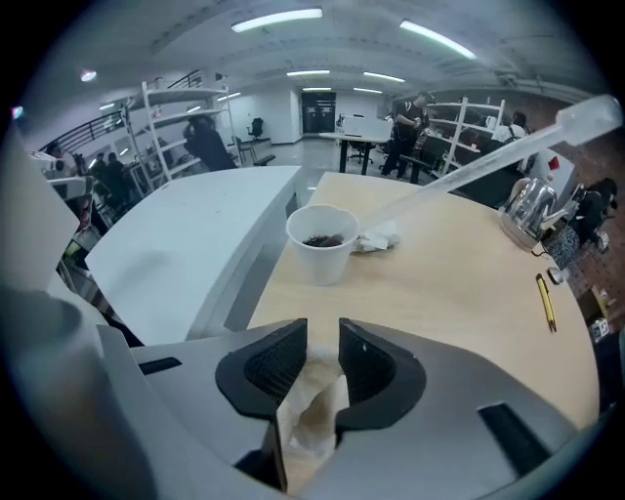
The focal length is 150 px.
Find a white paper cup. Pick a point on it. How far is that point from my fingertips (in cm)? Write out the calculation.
Where the fingertips would meet: pixel (310, 317), depth ≈ 10.7 cm
White paper cup: pixel (322, 265), depth ≈ 14.3 cm
Forward = object depth - fingertip depth = 14.3 - 10.7 = 3.6 cm
Right of the fingertips ≈ 1.0 cm
Down from the fingertips ≈ -3.7 cm
Distance = sqrt(forward^2 + right^2 + down^2) = sqrt(3.6^2 + 1.0^2 + (-3.7)^2) = 5.3 cm
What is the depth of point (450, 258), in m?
0.196
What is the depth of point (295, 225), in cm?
15.9
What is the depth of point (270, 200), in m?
0.307
